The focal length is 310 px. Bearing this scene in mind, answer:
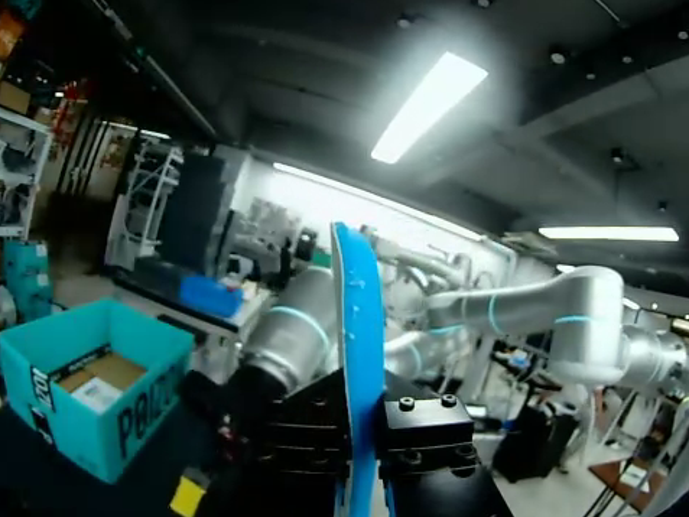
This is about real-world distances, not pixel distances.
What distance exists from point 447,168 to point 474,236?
6.103 feet

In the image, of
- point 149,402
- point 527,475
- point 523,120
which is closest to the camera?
point 149,402

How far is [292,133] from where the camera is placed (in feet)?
14.990

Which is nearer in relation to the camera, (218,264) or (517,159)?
(218,264)

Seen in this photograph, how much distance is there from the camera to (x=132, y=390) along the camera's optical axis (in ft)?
1.218

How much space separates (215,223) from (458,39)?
2189 millimetres

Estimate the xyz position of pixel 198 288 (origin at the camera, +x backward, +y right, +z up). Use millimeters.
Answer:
(-1466, -764, -152)

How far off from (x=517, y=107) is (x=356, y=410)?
2.895 meters

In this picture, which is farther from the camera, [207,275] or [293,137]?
[293,137]

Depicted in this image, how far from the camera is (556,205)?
3.473m

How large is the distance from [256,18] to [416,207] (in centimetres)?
348.3

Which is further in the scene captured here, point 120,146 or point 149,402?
point 120,146

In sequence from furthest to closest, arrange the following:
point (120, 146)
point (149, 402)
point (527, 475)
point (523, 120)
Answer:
point (120, 146), point (523, 120), point (527, 475), point (149, 402)

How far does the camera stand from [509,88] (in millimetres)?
1992

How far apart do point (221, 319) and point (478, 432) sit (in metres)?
1.812

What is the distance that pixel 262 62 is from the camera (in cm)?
297.1

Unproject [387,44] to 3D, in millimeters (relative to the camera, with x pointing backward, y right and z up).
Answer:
(-2106, 338, 1818)

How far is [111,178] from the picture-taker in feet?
10.750

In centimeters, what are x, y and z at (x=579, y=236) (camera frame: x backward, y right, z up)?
(-334.9, 328.4, 32.8)

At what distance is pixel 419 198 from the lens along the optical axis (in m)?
4.593

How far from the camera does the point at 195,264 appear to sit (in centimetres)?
178.1

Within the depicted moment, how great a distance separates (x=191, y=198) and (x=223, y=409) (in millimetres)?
1821

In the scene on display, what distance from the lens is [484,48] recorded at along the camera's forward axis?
1.717 m
